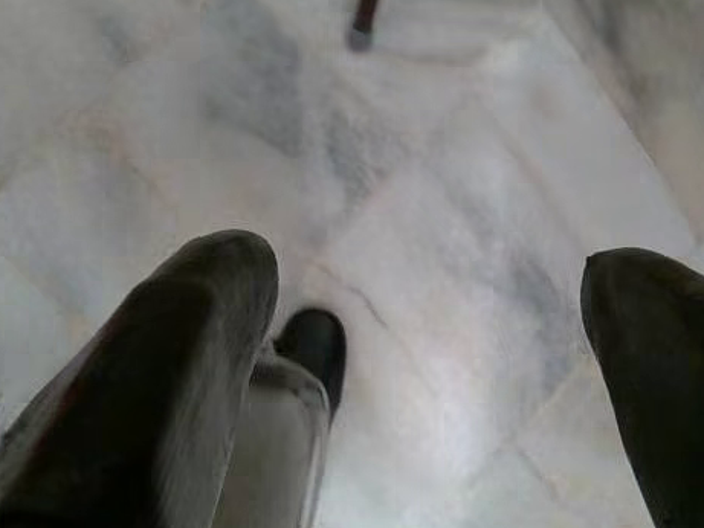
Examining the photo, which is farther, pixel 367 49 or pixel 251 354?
pixel 367 49

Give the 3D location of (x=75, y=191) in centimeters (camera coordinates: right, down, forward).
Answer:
(-27.8, -7.4, 63.3)

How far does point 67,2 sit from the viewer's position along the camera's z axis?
2.062 ft

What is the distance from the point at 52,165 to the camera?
0.632 meters

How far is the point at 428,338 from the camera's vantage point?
63.8 centimetres

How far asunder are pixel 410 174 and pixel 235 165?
179 millimetres

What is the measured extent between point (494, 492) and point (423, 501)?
74 millimetres

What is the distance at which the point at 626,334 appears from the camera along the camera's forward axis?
84 mm

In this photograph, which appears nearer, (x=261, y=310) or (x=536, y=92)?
(x=261, y=310)

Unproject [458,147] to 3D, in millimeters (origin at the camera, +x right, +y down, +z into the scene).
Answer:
(112, -123, 629)

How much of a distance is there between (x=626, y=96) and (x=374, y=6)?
28.7 cm

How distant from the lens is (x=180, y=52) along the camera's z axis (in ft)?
2.059

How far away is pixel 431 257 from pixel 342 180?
12.1 centimetres

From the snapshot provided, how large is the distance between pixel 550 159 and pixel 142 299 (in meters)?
0.614

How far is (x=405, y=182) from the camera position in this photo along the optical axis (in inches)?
24.85

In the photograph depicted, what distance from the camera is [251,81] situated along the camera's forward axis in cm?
62.8

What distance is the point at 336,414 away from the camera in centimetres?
64.3

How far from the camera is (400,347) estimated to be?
63.8 centimetres

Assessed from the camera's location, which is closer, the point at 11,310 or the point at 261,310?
the point at 261,310

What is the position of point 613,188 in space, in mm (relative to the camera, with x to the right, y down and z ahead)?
(279, -81, 631)

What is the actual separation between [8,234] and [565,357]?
22.90 inches
